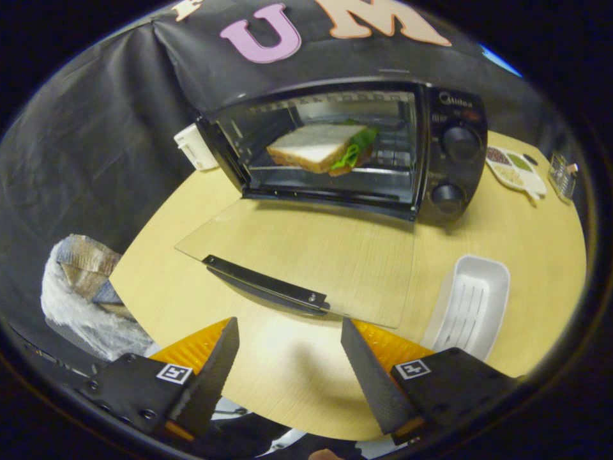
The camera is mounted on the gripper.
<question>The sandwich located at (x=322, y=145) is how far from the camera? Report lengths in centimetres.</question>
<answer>23.1 centimetres.</answer>
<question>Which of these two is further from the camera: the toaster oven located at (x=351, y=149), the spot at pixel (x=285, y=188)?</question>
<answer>The spot at pixel (x=285, y=188).</answer>
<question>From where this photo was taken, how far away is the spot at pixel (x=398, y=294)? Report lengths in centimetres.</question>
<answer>21.2 centimetres.</answer>
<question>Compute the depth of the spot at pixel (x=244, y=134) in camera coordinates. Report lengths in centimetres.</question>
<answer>28.3 centimetres.</answer>
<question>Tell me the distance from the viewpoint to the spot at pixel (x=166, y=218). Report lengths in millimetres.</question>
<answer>454 millimetres.</answer>
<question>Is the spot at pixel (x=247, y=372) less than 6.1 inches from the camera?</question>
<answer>No.</answer>
